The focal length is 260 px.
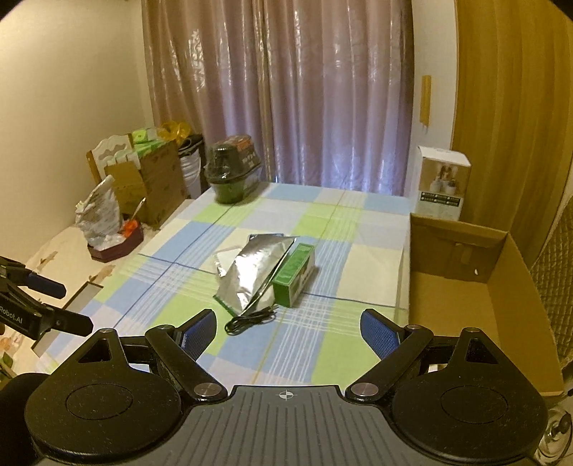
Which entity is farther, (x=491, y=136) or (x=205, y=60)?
(x=205, y=60)

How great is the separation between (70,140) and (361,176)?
6.305ft

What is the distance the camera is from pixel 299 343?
0.392m

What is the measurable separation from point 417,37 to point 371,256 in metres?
1.198

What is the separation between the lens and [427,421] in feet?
0.139

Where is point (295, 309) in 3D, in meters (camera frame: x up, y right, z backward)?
(-0.104, 0.018, -0.449)

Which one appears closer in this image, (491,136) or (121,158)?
(491,136)

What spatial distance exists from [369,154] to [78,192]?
6.284ft

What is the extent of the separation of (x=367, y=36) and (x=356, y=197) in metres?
1.099

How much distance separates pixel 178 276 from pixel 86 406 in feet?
1.716

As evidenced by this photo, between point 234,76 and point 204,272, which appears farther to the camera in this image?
point 234,76

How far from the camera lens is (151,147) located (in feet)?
4.002

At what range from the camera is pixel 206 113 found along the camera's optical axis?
1.600 meters

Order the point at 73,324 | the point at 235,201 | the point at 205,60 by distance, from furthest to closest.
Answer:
1. the point at 205,60
2. the point at 235,201
3. the point at 73,324

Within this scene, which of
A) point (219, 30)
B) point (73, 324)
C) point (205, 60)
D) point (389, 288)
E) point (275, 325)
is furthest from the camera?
point (205, 60)

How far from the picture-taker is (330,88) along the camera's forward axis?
1356 millimetres

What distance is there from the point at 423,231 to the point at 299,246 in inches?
9.21

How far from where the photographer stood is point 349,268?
52.4 cm

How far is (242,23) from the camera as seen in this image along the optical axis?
3.804 ft

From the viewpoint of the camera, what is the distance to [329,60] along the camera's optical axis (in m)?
1.251

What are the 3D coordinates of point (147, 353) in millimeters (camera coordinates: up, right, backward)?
(-35, -46, -77)

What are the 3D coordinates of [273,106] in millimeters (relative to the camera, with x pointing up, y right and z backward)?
(854, -69, -1460)

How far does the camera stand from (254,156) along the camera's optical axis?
2.579 ft
